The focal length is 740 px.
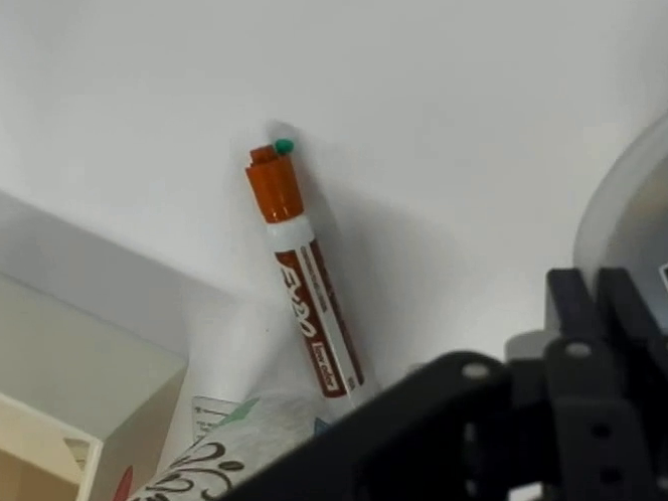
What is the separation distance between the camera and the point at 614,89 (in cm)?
24.7

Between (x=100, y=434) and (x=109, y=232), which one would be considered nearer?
(x=100, y=434)

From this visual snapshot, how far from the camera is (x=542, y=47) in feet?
0.82

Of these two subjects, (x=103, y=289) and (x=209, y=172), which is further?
(x=103, y=289)

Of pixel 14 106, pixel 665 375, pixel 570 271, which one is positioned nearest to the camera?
pixel 665 375

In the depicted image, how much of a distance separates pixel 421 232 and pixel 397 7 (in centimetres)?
8.7

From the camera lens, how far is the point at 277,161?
288 millimetres

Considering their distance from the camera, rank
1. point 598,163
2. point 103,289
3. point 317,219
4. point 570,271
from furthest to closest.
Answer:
1. point 103,289
2. point 317,219
3. point 598,163
4. point 570,271

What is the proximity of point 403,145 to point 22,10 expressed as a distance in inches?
6.32

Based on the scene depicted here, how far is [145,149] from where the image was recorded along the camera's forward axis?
31.9 cm

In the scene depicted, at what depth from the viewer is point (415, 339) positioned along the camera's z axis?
1.022 ft

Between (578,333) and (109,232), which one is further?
(109,232)

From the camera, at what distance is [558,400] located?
0.338ft

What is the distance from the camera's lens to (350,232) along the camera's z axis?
30.3 cm

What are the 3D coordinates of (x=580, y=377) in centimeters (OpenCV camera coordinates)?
(4.0, 2.1, 11.5)

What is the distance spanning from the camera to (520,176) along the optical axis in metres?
0.27

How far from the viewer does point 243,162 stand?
0.31m

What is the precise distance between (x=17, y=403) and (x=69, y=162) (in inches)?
3.91

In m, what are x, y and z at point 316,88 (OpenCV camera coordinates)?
(-0.006, -0.062, 0.284)

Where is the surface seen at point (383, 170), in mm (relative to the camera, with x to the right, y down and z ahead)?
(20, -31, 288)

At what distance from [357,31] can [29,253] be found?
18.6 cm

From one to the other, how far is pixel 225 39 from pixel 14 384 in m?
0.15

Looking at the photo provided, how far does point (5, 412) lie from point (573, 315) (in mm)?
334
